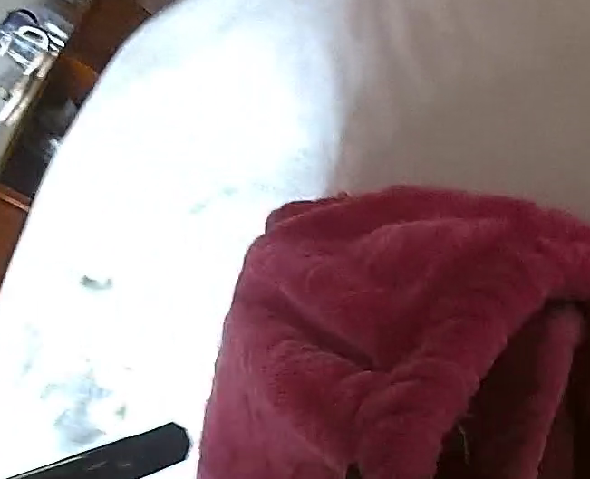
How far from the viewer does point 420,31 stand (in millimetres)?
380

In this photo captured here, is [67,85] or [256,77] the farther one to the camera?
[67,85]

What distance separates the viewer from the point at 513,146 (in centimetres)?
29.3

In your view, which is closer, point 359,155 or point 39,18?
point 359,155

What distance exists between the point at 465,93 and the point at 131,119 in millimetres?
464

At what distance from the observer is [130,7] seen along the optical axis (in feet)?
7.320

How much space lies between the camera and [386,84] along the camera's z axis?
1.257 ft

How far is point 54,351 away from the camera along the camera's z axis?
62.8 centimetres

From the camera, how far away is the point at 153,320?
49.8 centimetres

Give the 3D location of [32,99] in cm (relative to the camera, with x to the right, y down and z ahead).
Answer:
(-101.5, -56.7, 192.0)

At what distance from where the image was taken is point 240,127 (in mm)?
496

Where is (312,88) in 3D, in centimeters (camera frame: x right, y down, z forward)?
(1.1, -12.4, 44.2)

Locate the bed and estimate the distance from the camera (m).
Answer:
[572,21], 0.294 m

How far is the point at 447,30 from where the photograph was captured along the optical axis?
14.24 inches

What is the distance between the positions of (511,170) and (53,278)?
60.7cm

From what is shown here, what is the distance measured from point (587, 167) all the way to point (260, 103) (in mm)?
304

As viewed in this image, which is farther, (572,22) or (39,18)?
(39,18)

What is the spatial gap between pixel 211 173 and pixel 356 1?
19.8cm
